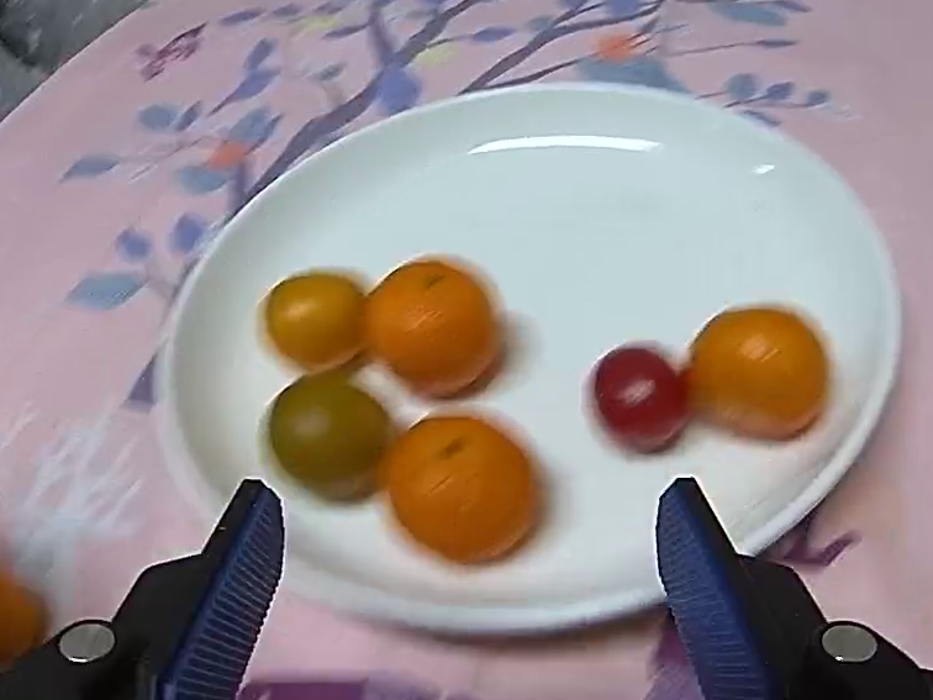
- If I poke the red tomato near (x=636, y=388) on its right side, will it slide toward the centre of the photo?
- yes
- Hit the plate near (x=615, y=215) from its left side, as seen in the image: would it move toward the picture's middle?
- no
